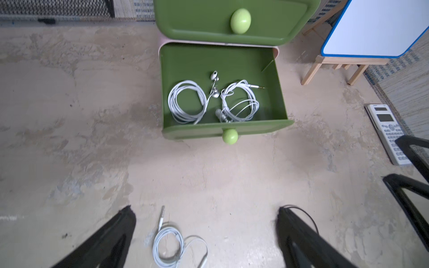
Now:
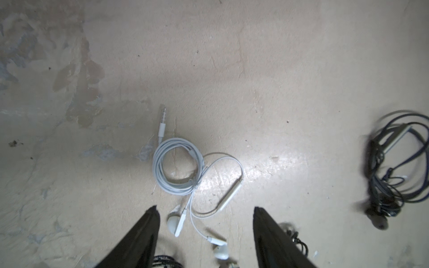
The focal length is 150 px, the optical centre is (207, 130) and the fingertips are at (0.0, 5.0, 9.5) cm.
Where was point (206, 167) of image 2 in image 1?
[185, 246]
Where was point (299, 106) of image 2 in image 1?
[235, 204]
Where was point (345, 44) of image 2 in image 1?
[252, 172]
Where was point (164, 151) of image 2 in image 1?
[160, 237]
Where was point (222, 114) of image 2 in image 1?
[195, 210]
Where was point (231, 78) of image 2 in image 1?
[199, 190]
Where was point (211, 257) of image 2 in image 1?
out of view
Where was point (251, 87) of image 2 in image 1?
[209, 195]
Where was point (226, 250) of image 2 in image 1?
out of view
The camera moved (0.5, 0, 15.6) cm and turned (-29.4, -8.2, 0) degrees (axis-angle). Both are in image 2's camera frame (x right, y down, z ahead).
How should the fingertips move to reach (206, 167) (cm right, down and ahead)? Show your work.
Match in image 1: (185, 246)
Lens distortion: small, but non-square pixels can throw off triangulation
Depth ≈ 15.2 cm
Right of the camera ≈ -0.1 cm
Down from the camera ≈ 3.5 cm
From the fingertips = (right, down, depth) - fingertips = (-0.1, 3.5, 15.2) - (0.0, 5.0, 9.5) = (-0.1, -1.5, 5.7) cm
Between the fingers? no
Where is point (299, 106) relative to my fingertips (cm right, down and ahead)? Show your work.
Match in image 1: (235, 204)
Lens distortion: small
With the camera's turn undone = (235, 204) rotated by (29.4, 8.2, 0) degrees = (254, 123)
Shift in x = 254 - 299 = -45 px
Pixels from centre = 254 - 207 = 47 px
Depth = (focal length × move right - pixels from centre × move ahead) / shift = (150 × 0.5 - 47 × 15.6) / (-45) = (75 - 733.2) / (-45) = -658.2 / (-45) = 14.6 cm
Right of the camera = (x - centre x) × depth / focal length = (299 - 207) × 14.6 / 150 = 9.0 cm
Down from the camera = (y - centre y) × depth / focal length = (106 - 130) × 14.6 / 150 = -2.3 cm
From the fingertips = (right, down, depth) - fingertips = (9.0, -2.3, 14.6) - (0.0, 5.0, 9.5) = (9.0, -7.3, 5.1) cm
Between the fingers? no
